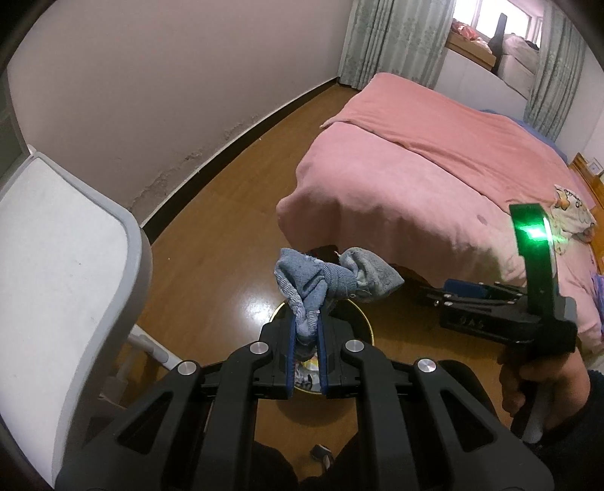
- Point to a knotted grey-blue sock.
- [321, 280]
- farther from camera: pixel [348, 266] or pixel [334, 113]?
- Pixel [334, 113].
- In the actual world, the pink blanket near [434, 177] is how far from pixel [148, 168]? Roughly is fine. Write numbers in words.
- Ninety-eight centimetres.
